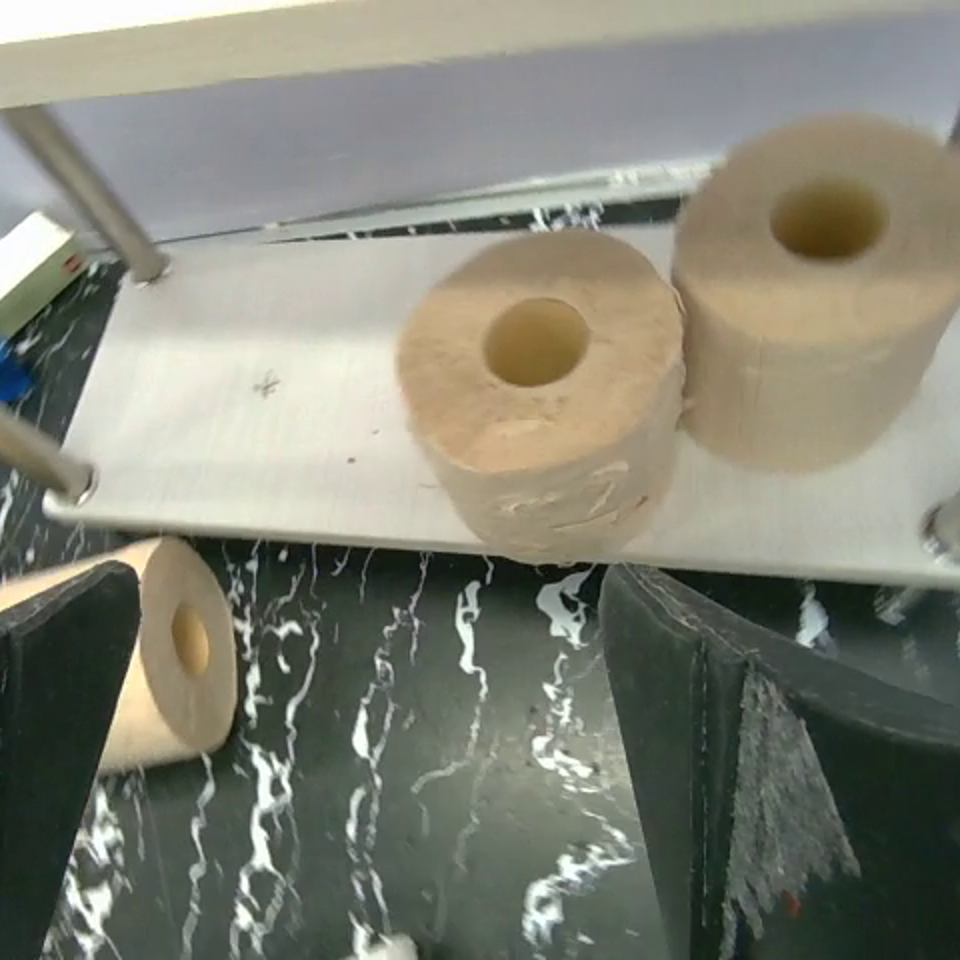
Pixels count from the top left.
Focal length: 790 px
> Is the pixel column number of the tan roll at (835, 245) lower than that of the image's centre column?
No
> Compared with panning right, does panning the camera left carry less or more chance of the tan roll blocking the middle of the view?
Less
